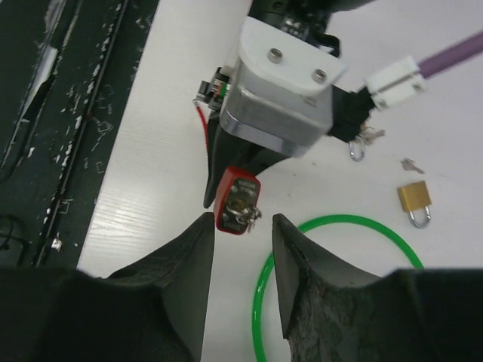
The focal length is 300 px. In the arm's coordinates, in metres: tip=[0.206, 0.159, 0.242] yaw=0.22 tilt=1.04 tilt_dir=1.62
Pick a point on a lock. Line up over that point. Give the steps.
Lock: at (237, 213)
Going straight down, the gripper lands at: (237, 221)
Error right in the image ≈ -0.001 m
Error up in the image ≈ 0.005 m
Image right, in the arm's axes = (cos(yaw), sin(yaw)) = (cos(0.22), sin(0.22)) = (0.976, 0.218)
Image up, in the arm's axes = (-sin(yaw), cos(yaw)) = (-0.218, 0.976)
Move = error right × image right + error up × image up = -0.001 × (0.976, 0.218) + 0.005 × (-0.218, 0.976) = (-0.002, 0.005) m
Target = tip + move = (0.206, 0.159) + (-0.002, 0.005) = (0.204, 0.164) m
Length of the move = √((-0.002)² + 0.005²) = 0.005 m
Lined up already (within 0.02 m)? 0.005 < 0.02, so yes
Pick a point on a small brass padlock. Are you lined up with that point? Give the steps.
Small brass padlock: at (415, 199)
Going straight down, the gripper lands at: (237, 221)
Error right in the image ≈ 0.337 m
Error up in the image ≈ 0.040 m
Image right, in the arm's axes = (cos(yaw), sin(yaw)) = (cos(0.22), sin(0.22)) = (0.976, 0.218)
Image up, in the arm's axes = (-sin(yaw), cos(yaw)) = (-0.218, 0.976)
Move = error right × image right + error up × image up = 0.337 × (0.976, 0.218) + 0.040 × (-0.218, 0.976) = (0.320, 0.113) m
Target = tip + move = (0.206, 0.159) + (0.320, 0.113) = (0.526, 0.272) m
Length of the move = √(0.320² + 0.113²) = 0.339 m
Lined up (within 0.02 m)? 0.339 ≥ 0.02, so no
